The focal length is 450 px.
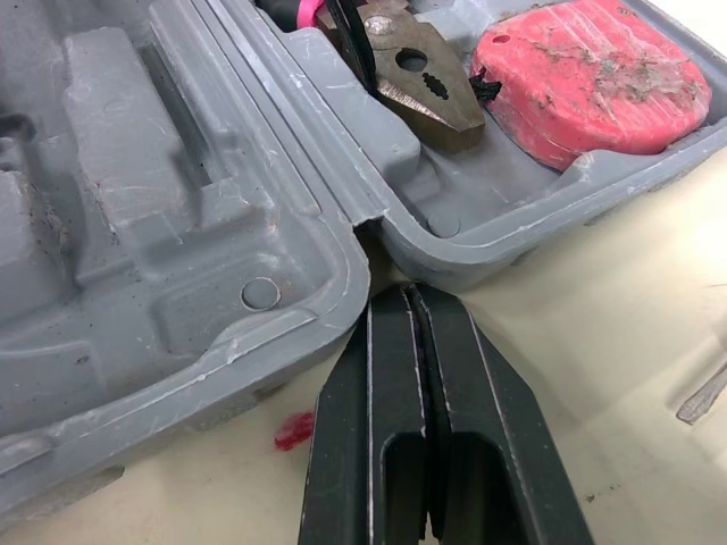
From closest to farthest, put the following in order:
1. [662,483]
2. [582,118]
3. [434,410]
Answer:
[434,410] < [662,483] < [582,118]

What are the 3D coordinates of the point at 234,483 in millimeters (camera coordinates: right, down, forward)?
(-25, 40, 83)

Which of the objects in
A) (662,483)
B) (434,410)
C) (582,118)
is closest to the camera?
(434,410)

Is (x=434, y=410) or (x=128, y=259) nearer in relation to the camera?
(x=434, y=410)

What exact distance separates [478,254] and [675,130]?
6.7 cm

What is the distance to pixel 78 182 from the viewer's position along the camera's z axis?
0.100 m

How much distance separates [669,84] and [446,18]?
64 millimetres

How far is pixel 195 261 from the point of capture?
0.316 ft

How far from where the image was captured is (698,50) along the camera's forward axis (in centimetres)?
12.8

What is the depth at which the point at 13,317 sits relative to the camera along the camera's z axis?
86mm

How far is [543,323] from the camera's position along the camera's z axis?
0.332 ft

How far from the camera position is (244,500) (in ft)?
0.269

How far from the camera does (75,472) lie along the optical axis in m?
0.063

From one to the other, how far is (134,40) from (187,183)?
2.53 inches

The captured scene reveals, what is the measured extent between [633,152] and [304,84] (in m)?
0.082

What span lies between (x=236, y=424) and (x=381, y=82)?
8.7 centimetres

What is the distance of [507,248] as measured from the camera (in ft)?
0.299

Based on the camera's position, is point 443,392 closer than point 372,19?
Yes

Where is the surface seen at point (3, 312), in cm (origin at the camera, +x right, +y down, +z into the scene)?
(-7.0, 0.8, 8.5)

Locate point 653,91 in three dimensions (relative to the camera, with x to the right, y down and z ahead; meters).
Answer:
(0.075, -0.047, 0.114)

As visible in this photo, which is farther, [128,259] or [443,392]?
[128,259]

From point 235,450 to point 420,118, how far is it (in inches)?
3.36

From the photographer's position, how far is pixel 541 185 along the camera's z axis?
116 mm
